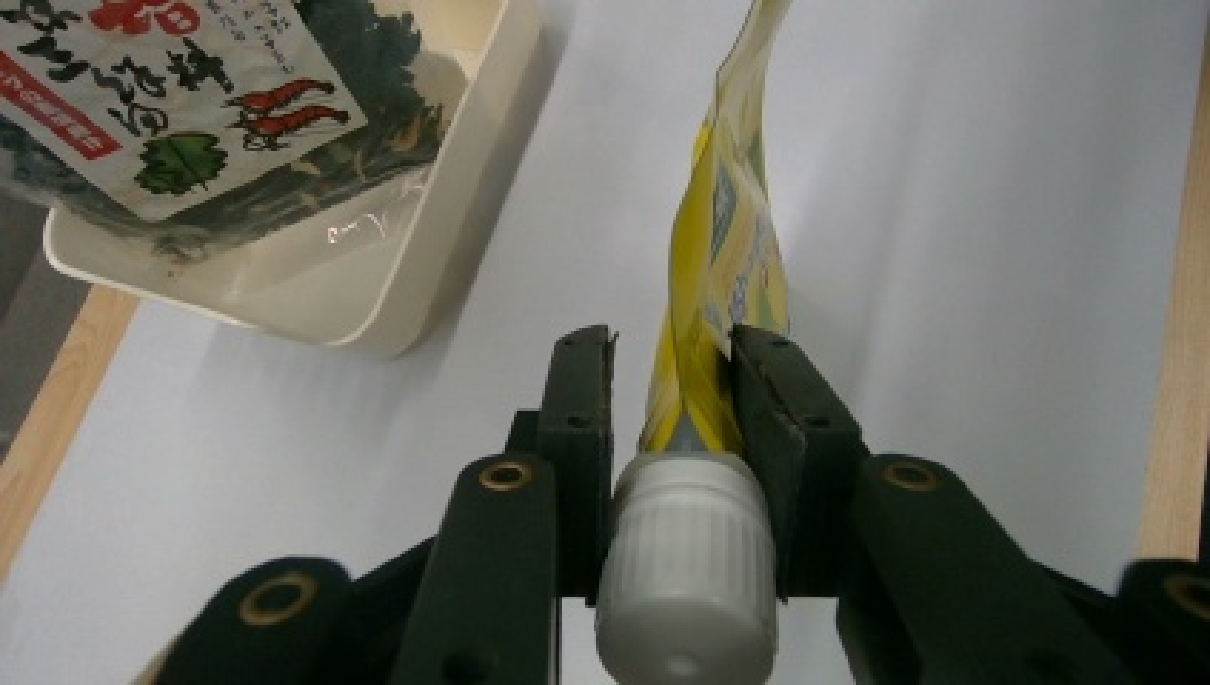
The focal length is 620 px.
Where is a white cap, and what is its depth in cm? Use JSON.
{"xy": [686, 600], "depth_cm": 6.9}
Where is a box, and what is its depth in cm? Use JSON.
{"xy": [335, 283], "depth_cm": 32.7}
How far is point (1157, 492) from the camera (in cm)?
22.5
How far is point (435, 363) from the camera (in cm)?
30.6
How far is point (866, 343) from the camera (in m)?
0.262
